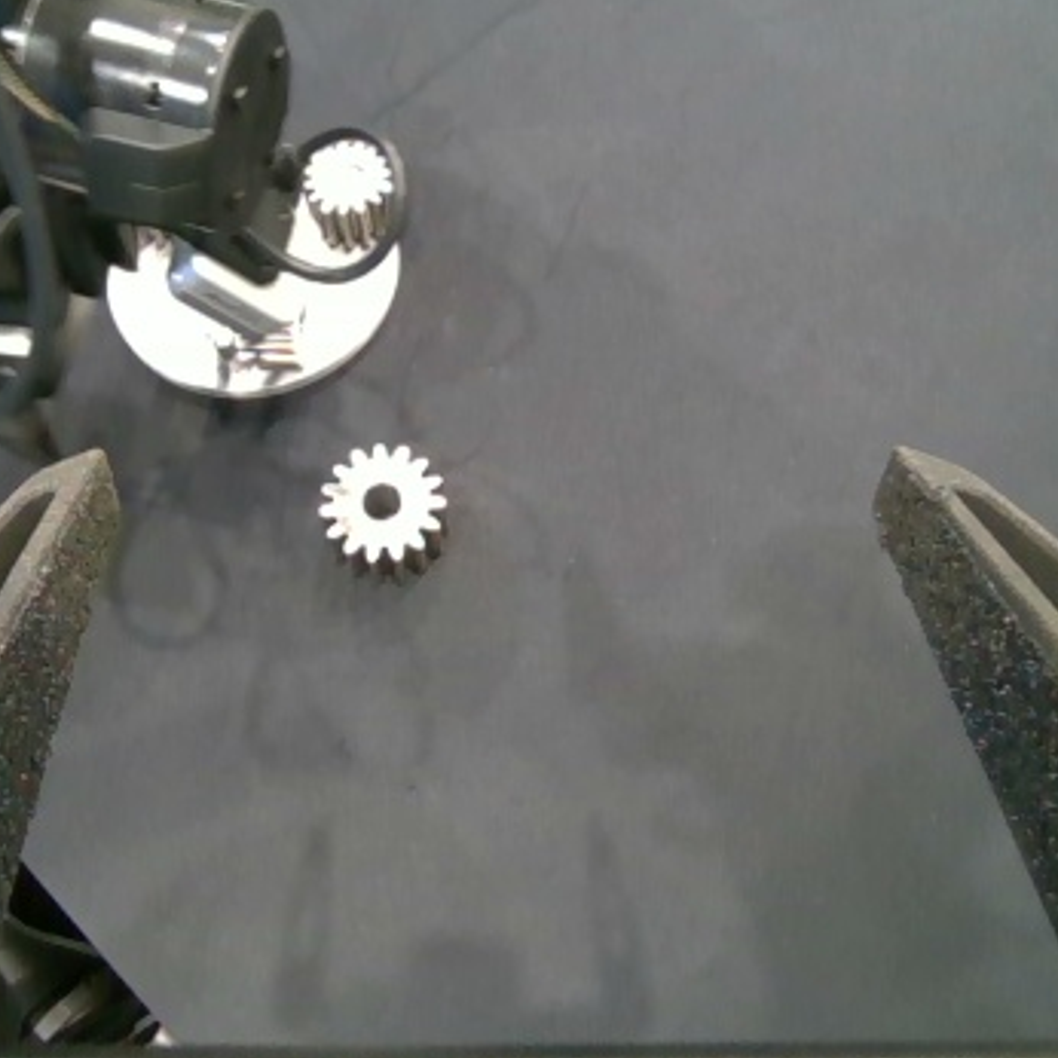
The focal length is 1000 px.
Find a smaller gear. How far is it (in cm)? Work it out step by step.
Pixel: (380, 509)
Edge pixels: (383, 447), (383, 573)
Apparent size = 573 - 447 = 126 px
True size ≈ 5.2 cm
Depth = focal length × true size / apparent size = 1000 × 5.2 / 126 = 41.3 cm
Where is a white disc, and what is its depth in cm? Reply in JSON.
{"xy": [178, 340], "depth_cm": 45.1}
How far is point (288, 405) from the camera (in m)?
0.445
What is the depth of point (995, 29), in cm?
48.6
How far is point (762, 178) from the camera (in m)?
0.466
